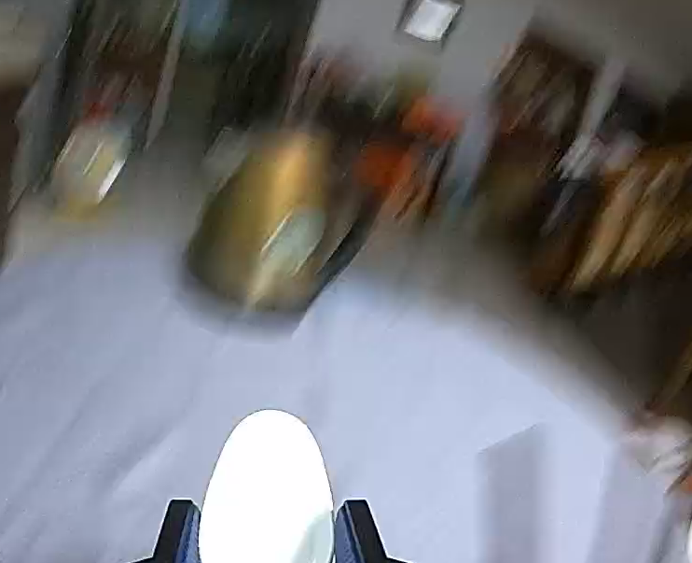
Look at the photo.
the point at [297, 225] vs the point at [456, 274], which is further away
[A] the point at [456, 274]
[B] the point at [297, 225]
A
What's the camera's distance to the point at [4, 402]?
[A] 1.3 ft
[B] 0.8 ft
A
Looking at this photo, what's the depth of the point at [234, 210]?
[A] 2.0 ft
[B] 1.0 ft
A
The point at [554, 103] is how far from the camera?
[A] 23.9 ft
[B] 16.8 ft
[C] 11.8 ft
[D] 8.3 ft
B
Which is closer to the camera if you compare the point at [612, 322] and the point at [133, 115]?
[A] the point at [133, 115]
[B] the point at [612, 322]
B
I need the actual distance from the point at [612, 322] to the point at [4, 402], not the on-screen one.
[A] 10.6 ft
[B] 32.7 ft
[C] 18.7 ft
A
